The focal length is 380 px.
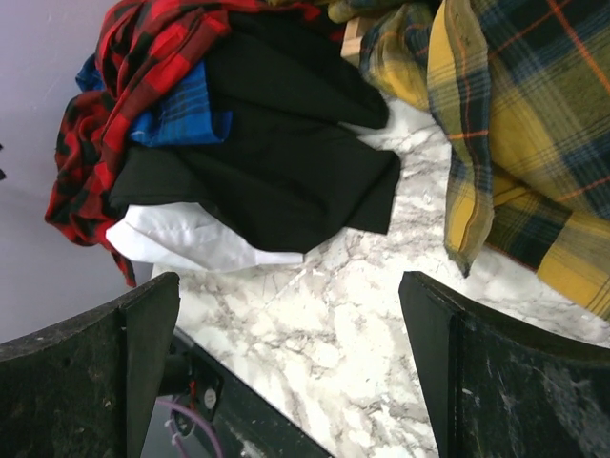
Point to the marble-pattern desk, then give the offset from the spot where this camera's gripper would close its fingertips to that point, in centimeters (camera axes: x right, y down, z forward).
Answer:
[315,324], offset (1.6, 8.9, 28.0)

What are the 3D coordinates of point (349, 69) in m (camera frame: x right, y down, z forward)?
(0.046, -0.174, 0.403)

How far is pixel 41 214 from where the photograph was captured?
68.8cm

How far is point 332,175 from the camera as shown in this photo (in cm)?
40.1

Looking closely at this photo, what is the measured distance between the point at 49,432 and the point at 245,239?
32.2 cm

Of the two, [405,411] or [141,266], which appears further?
[141,266]

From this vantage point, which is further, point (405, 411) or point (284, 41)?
point (284, 41)

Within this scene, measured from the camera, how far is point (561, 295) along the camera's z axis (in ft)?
0.853

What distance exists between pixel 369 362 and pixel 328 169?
201 mm

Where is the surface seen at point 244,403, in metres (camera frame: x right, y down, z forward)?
(-0.084, 0.232, 0.504)

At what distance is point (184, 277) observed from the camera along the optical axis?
0.683 meters

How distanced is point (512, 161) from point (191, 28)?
0.303m

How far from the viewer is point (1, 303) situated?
2.201ft

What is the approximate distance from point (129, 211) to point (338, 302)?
9.44 inches

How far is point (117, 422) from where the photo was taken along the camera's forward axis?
98mm

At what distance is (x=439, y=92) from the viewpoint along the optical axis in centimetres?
26.3

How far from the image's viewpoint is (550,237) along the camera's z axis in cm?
26.0

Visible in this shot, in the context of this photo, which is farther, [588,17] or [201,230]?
[201,230]
